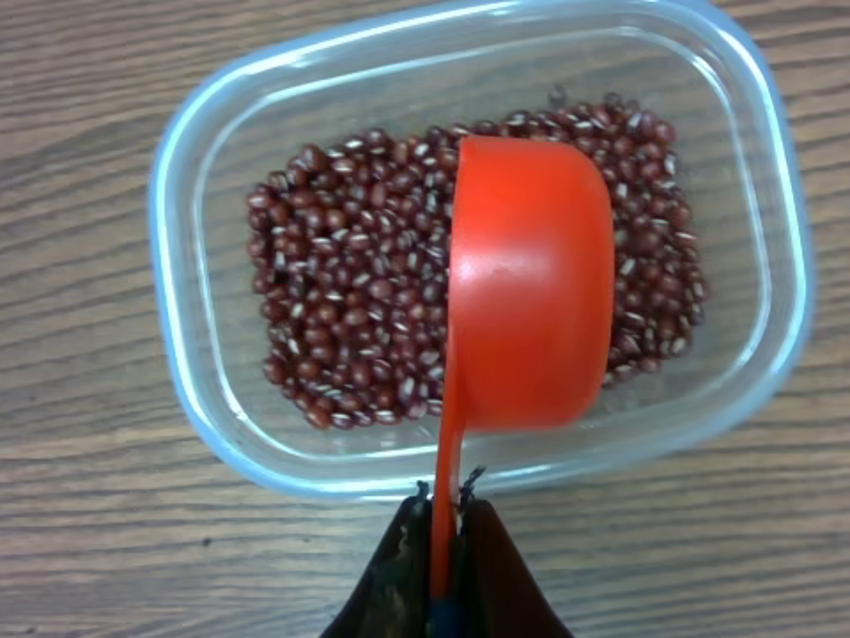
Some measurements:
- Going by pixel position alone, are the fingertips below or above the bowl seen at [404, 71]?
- Below.
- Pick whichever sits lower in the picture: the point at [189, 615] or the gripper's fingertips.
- The point at [189, 615].
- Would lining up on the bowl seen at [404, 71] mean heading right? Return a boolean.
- False
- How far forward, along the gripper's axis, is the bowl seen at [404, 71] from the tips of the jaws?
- 6.4 inches.
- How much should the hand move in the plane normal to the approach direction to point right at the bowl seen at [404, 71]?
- Left: 0.9 inches / up: 2.6 inches.
